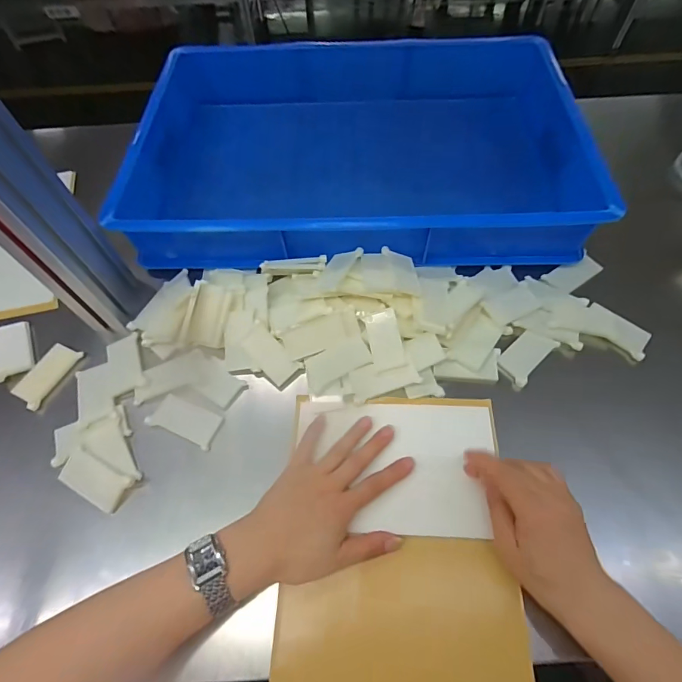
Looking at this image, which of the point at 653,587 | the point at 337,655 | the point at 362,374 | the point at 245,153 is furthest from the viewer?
the point at 653,587

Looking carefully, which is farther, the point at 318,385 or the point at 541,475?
the point at 318,385

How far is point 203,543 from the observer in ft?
1.035

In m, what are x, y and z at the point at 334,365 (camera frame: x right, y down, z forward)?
(-0.008, 0.027, 0.436)

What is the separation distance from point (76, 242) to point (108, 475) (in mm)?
242

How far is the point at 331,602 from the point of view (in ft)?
1.108

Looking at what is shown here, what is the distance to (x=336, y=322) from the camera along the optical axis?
0.446 metres

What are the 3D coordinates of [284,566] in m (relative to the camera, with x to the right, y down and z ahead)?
(-0.047, 0.188, 0.329)

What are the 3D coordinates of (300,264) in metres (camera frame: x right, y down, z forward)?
(-0.050, -0.095, 0.487)

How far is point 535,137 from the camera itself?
1.915ft

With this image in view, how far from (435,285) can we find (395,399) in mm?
148

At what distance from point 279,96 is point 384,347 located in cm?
52.3

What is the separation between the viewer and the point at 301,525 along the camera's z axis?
346 mm

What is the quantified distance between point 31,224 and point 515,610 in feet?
1.764

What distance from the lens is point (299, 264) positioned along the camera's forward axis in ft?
1.597

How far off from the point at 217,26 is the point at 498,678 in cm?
289.5

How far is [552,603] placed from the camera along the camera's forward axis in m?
0.306

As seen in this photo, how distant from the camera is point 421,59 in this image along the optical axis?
2.082 ft

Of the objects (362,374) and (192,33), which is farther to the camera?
(192,33)

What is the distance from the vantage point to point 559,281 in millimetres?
498

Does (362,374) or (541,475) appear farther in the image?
(362,374)

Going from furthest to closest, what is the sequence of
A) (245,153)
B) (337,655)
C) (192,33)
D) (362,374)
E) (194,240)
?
1. (192,33)
2. (245,153)
3. (194,240)
4. (362,374)
5. (337,655)

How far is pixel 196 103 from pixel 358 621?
75.0cm
